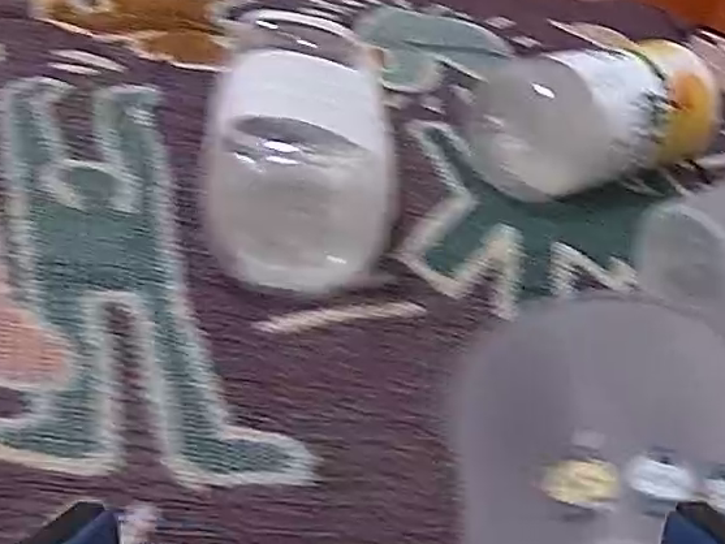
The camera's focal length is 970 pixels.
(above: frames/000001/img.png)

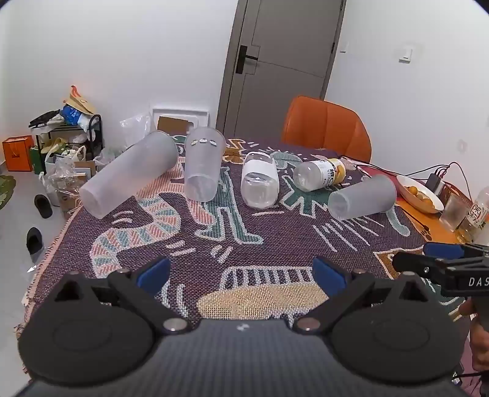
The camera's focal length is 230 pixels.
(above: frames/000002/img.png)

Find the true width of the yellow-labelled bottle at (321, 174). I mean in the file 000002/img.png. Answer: About 60 millimeters.
